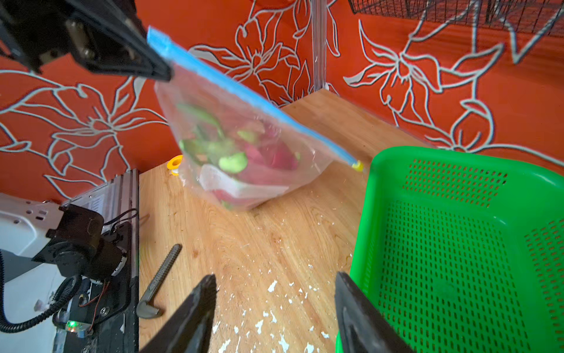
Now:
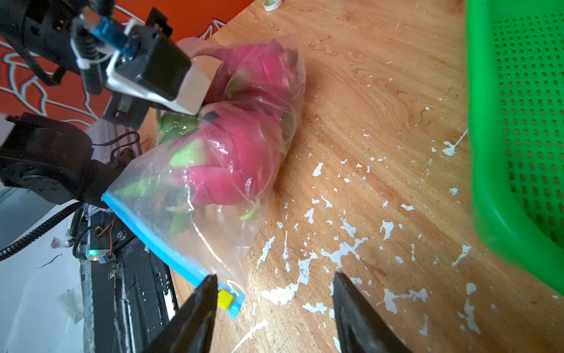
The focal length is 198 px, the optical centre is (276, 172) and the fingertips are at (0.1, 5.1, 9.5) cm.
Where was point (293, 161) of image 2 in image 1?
[257, 273]
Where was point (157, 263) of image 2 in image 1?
[128, 344]
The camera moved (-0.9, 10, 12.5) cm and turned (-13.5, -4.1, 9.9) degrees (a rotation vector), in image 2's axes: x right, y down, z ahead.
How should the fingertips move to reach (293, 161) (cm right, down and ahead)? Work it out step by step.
In image 1: (257, 273)
Lens distortion: small, but non-square pixels can throw off triangulation
Depth by eye ≈ 27.3 cm
Right of the camera = (x − centre x) × depth ÷ focal length = (293 − 276) × 27.3 ÷ 198 = 2.3 cm
Down from the camera = (y − centre y) × depth ÷ focal length = (161 − 172) × 27.3 ÷ 198 = -1.5 cm
Offset = (right, down, depth) − fingertips = (2.3, -1.5, 27.3) − (0.1, 5.1, 9.5) = (2.2, -6.6, 17.8) cm
Between the fingers? no
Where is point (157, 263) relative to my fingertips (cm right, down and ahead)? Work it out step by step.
In image 1: (128, 344)
Lens distortion: small, but non-square pixels can throw off triangulation
Depth by eye ≈ 27.4 cm
Right of the camera ≈ -16.5 cm
Down from the camera ≈ 11.8 cm
Offset = (right, down, depth) − fingertips = (-16.5, 11.8, 27.4) − (0.1, 5.1, 9.5) = (-16.6, 6.7, 17.9) cm
Between the fingers? no
